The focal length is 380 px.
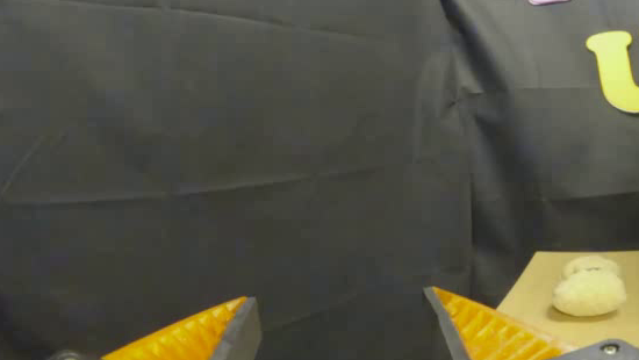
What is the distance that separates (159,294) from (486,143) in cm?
106.1

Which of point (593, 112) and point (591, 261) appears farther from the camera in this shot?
point (593, 112)

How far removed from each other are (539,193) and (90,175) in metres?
1.22

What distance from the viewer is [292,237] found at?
79.9 centimetres

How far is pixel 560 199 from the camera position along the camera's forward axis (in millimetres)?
1033

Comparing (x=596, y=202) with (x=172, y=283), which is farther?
(x=596, y=202)

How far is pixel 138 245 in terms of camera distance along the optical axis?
1.963ft

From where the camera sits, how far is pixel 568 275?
615 mm

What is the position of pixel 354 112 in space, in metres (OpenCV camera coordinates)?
(0.089, -0.190, 0.906)

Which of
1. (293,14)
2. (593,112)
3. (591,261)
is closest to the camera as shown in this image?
(591,261)

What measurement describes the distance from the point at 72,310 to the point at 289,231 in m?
0.48

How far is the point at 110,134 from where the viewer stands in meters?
0.56

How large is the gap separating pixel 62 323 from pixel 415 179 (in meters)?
0.95

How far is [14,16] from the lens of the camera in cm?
41.6

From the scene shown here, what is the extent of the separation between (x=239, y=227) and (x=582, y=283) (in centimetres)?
67.0

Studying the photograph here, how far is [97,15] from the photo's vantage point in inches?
20.29

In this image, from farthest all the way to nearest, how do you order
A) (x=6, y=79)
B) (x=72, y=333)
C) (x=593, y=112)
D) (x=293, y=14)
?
(x=593, y=112) > (x=293, y=14) > (x=72, y=333) > (x=6, y=79)

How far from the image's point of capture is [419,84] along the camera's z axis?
1.07 meters

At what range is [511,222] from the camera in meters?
1.14

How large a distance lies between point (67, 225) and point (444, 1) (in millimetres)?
1397

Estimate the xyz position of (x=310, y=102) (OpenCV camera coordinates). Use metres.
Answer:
(-0.020, -0.197, 0.824)

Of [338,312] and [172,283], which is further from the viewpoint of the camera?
[338,312]

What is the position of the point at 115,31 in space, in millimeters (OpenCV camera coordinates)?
(-371, -280, 543)
